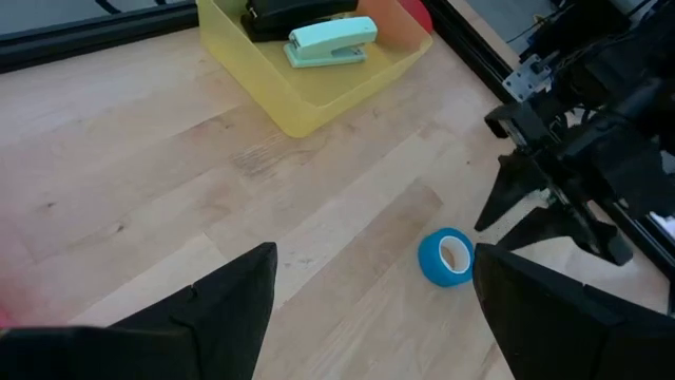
<question>Work out the camera-relative left/right, up/down and forward/back move that takes the black stapler at pixel (275, 16) to the spot where the mint-green stapler at pixel (327, 42) is.</question>
<answer>6.0 cm to the right, then 2.3 cm down, then 1.9 cm forward</answer>
<question>Is the width of the mint-green stapler at pixel (327, 42) greater than 2.9 cm? (Y/N)</question>
<answer>Y</answer>
